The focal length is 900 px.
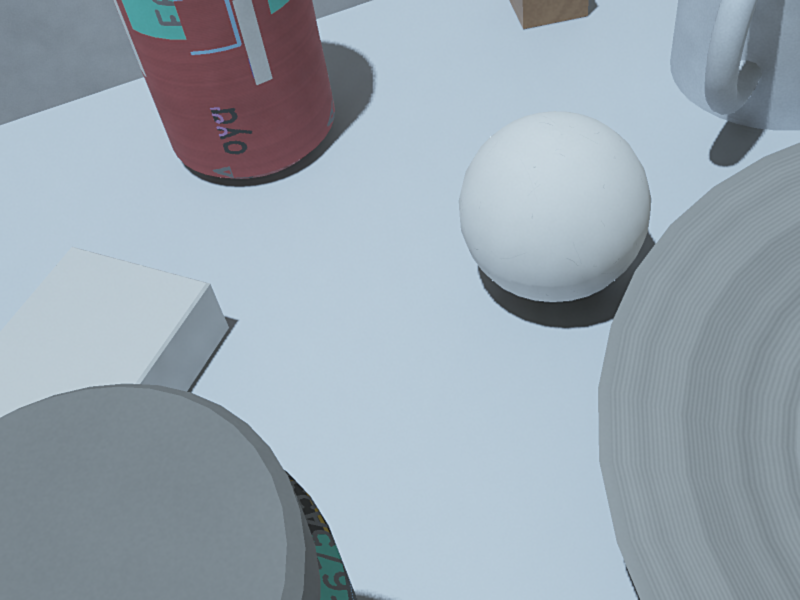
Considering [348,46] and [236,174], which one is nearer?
[236,174]

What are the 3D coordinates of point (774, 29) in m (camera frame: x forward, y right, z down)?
(0.294, 0.122, -0.088)

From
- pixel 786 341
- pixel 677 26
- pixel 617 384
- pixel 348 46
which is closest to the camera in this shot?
pixel 617 384

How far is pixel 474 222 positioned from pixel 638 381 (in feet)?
0.209

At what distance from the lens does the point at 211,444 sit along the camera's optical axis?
0.415ft

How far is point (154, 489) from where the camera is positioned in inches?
4.84

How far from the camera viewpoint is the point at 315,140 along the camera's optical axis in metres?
0.335

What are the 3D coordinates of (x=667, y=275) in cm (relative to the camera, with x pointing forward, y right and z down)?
(25.9, 7.7, -0.7)

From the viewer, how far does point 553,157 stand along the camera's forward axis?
0.803 ft

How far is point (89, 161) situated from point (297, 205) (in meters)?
0.093

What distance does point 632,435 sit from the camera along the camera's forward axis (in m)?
0.227

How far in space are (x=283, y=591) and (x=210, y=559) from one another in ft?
0.036

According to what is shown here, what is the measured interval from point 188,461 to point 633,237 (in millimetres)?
164

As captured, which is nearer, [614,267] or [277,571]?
[277,571]

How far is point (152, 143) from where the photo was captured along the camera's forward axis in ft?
1.179

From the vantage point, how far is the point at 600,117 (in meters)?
0.338

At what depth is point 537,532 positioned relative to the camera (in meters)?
0.235
